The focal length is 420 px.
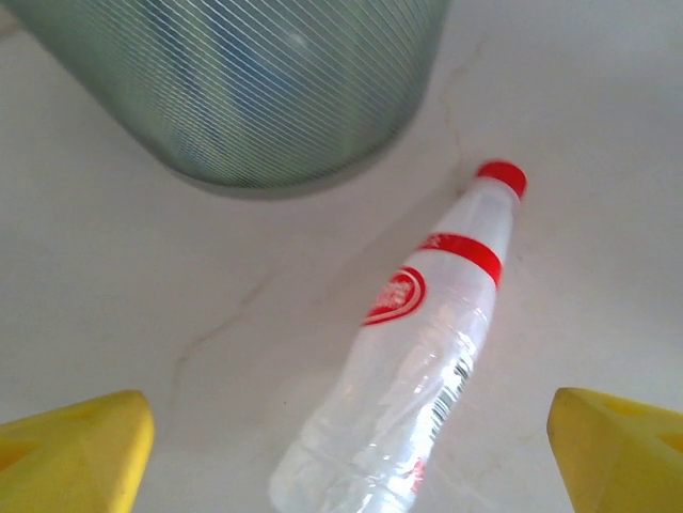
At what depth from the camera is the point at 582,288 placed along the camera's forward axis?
9.20 inches

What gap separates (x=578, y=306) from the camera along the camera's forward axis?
0.23 meters

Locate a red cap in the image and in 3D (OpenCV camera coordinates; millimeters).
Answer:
(503,176), at (89, -44, 230)

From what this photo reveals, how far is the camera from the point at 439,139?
272 millimetres

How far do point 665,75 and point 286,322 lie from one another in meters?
0.30

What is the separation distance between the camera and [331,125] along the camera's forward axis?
0.20 meters

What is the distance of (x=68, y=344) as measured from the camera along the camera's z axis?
0.771 feet

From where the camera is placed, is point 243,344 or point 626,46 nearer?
point 243,344

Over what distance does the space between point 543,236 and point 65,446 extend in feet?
0.81

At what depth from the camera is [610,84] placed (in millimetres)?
281

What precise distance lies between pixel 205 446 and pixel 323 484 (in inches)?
3.45

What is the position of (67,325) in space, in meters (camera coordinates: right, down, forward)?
(-0.158, 0.040, 0.239)

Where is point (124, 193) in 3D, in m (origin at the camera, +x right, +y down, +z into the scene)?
(-0.140, -0.040, 0.268)

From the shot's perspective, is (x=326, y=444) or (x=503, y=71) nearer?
(x=326, y=444)

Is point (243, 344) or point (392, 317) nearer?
point (392, 317)

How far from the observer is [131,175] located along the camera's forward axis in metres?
0.27

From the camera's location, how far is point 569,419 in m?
0.09

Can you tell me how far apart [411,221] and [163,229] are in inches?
5.97
